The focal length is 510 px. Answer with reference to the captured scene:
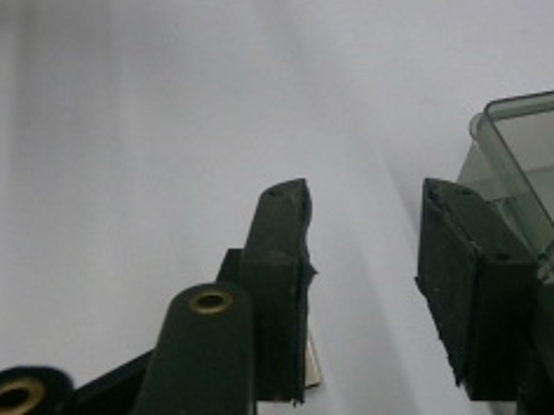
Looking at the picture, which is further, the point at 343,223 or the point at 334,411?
the point at 343,223

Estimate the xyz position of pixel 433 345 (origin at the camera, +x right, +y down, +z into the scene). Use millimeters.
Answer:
(47, 42, 151)

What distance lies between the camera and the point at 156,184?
18.6 cm

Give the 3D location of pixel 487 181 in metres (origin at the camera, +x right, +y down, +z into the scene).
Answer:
(0.064, -0.008, 0.149)

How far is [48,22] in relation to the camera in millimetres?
237

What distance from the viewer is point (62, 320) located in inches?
6.30

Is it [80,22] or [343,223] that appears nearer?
[343,223]

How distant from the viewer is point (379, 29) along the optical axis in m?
0.23

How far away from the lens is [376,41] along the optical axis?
0.740ft

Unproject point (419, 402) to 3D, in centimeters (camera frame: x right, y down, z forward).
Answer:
(4.0, 5.5, 14.3)

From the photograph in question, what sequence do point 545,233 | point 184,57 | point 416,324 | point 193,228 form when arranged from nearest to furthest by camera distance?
point 545,233, point 416,324, point 193,228, point 184,57

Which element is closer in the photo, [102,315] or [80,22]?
[102,315]

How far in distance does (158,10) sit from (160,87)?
5.1 centimetres

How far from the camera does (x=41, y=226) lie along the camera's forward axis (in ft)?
0.59

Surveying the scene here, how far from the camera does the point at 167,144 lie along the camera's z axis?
19.6cm

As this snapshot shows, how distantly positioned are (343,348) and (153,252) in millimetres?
69

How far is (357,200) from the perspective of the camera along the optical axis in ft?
0.59

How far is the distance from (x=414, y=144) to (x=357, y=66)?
0.154 ft

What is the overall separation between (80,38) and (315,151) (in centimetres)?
12.0

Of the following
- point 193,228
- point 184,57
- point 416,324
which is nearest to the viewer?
point 416,324

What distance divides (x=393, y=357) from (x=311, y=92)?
11.1 cm

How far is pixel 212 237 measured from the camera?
0.568ft
